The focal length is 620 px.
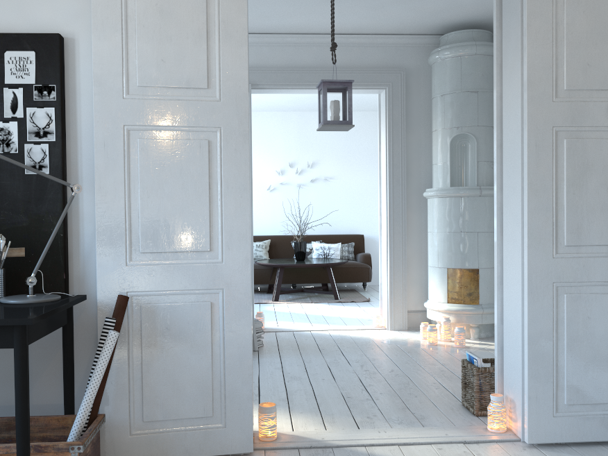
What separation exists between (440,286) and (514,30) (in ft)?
9.68

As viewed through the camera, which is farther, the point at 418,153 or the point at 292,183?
the point at 292,183

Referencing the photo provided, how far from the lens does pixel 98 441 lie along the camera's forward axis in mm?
2477

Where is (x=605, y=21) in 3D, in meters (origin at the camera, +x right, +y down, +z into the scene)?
(1.39, -0.95, 2.87)

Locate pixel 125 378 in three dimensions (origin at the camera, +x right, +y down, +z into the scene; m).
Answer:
(-0.77, 0.65, 2.64)

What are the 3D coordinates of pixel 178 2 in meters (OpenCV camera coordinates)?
(-0.55, -0.98, 2.68)

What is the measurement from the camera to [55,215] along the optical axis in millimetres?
2708

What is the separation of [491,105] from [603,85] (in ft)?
8.67

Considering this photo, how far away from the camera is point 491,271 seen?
5412 millimetres

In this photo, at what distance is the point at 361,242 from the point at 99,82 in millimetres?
7376

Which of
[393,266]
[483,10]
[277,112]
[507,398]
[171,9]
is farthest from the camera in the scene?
[277,112]

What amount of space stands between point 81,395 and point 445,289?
3548mm

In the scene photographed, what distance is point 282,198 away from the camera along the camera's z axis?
388 inches

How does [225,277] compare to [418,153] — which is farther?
[418,153]

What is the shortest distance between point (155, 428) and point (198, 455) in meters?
0.23

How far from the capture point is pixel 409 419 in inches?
129

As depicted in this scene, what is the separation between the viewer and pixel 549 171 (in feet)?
9.37

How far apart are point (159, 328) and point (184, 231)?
44cm

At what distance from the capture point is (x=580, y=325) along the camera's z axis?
9.44ft

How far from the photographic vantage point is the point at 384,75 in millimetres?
5885

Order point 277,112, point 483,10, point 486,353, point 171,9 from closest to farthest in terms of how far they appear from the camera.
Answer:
point 171,9, point 486,353, point 483,10, point 277,112

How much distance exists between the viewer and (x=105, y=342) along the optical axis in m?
2.40

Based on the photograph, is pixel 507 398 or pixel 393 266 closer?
pixel 507 398
